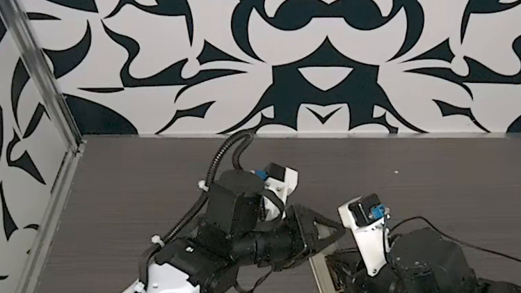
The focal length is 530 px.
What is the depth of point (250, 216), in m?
0.641
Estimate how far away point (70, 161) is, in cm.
125.2
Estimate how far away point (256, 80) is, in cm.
115.7
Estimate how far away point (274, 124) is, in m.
1.253
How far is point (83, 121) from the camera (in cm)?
124.5
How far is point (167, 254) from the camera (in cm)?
59.5
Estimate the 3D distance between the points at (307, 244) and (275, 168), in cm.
13.5
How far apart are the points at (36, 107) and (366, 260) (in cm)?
86.3
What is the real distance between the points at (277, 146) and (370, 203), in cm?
65.5
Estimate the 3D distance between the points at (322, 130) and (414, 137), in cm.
22.3
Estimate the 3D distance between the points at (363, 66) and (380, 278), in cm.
62.4
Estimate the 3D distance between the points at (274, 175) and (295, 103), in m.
0.479
